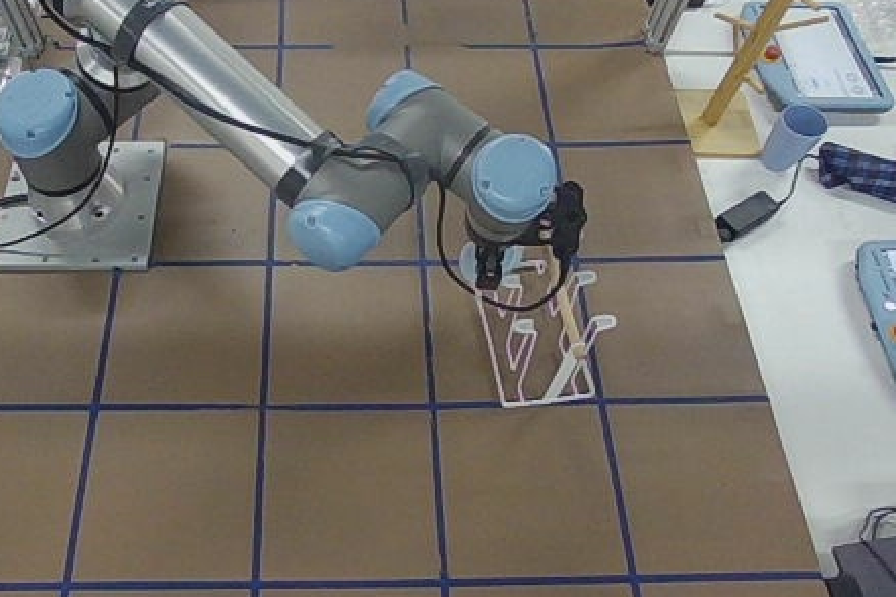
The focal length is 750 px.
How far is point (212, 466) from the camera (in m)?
1.021
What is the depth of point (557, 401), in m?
1.060
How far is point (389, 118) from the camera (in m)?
0.725
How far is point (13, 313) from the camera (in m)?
1.138
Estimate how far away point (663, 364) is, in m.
1.087
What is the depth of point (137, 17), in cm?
66.6
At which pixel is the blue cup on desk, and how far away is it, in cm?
(797, 128), 129.5 cm
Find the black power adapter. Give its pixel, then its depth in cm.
(756, 208), 129.5 cm
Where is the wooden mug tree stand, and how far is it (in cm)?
(726, 116), 139.6 cm
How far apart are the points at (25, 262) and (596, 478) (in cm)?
90.4
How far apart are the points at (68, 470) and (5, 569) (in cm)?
14.1
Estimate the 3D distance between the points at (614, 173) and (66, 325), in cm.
91.9
